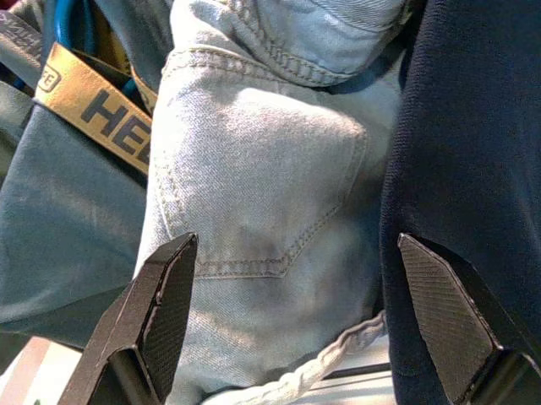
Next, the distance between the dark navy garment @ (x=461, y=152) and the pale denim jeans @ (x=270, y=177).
6.5 cm

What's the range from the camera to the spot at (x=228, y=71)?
12.2 cm

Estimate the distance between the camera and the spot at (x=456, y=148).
11.2 cm

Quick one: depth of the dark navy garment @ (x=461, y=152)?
11.3 cm

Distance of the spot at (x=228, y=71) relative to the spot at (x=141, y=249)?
7.3 cm

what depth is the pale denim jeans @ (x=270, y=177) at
12.8 cm

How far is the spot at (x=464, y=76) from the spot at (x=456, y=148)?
2.2 cm

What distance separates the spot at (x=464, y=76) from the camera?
10.7 cm

